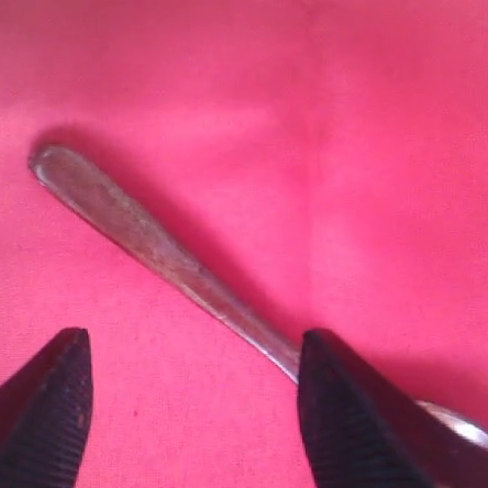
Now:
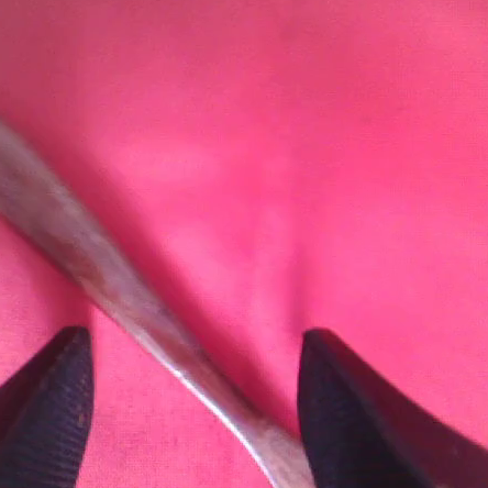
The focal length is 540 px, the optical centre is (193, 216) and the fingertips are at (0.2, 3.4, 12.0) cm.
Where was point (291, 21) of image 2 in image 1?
[314, 5]
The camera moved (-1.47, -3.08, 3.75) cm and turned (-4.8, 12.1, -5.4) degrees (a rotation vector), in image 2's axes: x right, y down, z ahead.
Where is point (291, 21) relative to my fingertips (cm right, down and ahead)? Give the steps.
In image 1: (314, 5)
Lens distortion: small
Without the rotation = (314, 5) rotated by (4.8, -12.1, 5.4) degrees = (222, -35)
Parallax in x = 222 - 291 = -69 px
Pixels from centre = 222 - 193 = 29 px
Depth = (focal length * move right - pixels from centre * move ahead) / parallax = (540 * (-1.47) - 29 * 3.75) / (-69) = (-793.8 - 108.75) / (-69) = -902.55 / (-69) = 13.1 cm
Right of the camera = (x - centre x) * depth / focal length = (291 - 193) * 13.1 / 540 = 2.4 cm
Down from the camera = (y - centre y) * depth / focal length = (21 - 216) * 13.1 / 540 = -4.7 cm
Offset = (right, down, depth) - fingertips = (2.4, -4.7, 13.1) - (0.2, 3.4, 12.0) = (2.2, -8.1, 1.1) cm
Between the fingers? no
